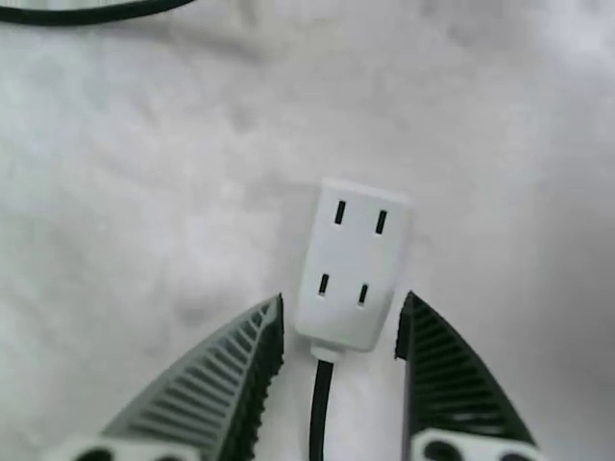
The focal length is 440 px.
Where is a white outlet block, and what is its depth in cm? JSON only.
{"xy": [351, 259], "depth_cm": 12.5}
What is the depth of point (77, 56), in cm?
13.2
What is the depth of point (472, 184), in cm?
13.1
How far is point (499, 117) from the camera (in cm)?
12.6
